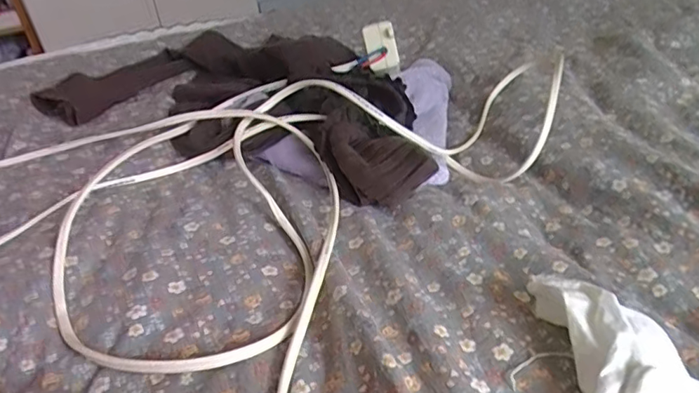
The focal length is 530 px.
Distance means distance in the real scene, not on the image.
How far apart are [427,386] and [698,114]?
44.8cm

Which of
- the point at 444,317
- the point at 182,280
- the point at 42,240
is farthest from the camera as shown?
the point at 42,240

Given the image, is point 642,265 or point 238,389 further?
point 642,265

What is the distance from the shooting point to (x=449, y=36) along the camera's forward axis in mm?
808

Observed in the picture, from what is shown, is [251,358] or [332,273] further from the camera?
[332,273]

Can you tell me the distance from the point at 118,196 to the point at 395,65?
33.3cm

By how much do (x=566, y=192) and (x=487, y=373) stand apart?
8.93 inches

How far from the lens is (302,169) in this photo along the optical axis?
1.877 ft

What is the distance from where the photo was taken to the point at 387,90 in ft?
1.920

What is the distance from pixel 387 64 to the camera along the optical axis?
61.6cm

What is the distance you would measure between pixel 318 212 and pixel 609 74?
16.64 inches

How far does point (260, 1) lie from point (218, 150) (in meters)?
1.975

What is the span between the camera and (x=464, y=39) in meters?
0.788

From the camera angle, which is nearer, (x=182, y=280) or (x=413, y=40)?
(x=182, y=280)

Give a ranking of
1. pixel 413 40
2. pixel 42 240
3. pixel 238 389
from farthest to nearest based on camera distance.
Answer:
pixel 413 40
pixel 42 240
pixel 238 389

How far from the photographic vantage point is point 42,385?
0.346 meters

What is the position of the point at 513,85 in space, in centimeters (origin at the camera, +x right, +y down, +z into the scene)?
(19.2, -13.0, 62.5)

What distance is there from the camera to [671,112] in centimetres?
56.9

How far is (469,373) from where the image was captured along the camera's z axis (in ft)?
1.062

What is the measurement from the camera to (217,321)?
0.375 meters

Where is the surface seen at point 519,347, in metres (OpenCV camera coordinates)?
(0.110, 0.098, 0.346)

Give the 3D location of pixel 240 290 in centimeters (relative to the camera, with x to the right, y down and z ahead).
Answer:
(-8.2, 7.0, 39.9)

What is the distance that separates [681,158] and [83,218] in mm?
546
